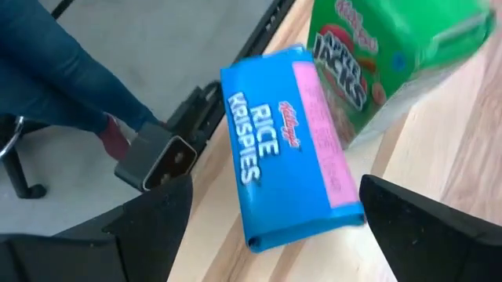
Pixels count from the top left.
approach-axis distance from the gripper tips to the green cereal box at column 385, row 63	2.3 centimetres
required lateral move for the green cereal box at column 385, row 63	right
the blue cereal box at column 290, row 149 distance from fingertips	2.8 centimetres
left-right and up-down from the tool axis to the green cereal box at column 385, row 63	right by 4.9 centimetres, up by 4.9 centimetres
